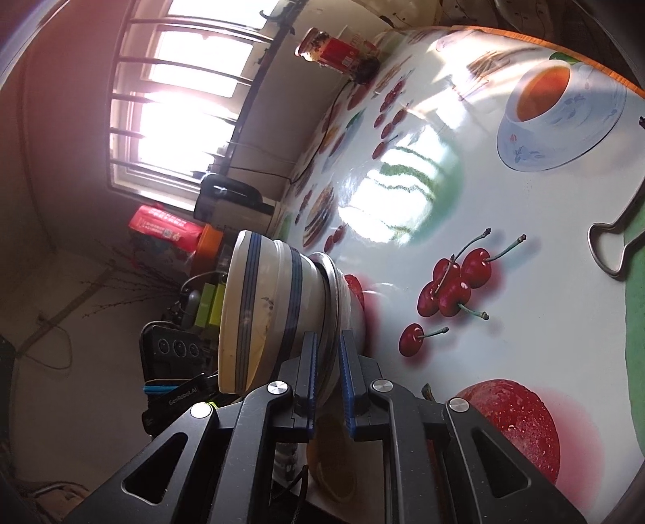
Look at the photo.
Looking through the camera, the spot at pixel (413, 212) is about 154 millimeters away.
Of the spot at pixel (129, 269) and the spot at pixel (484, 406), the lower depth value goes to the spot at pixel (484, 406).
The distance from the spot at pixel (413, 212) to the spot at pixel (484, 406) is 124 millimeters.
